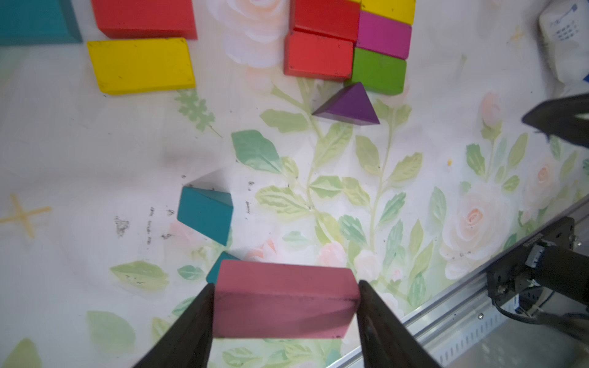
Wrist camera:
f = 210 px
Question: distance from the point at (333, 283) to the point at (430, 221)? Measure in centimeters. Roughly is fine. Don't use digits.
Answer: Twenty-four centimetres

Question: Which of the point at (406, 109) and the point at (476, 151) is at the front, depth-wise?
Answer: The point at (406, 109)

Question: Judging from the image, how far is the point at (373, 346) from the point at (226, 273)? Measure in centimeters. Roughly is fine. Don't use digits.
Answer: Six centimetres

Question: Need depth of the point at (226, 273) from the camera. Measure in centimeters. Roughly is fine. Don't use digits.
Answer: Eight centimetres

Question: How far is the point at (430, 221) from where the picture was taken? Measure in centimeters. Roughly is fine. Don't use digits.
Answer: Twenty-seven centimetres

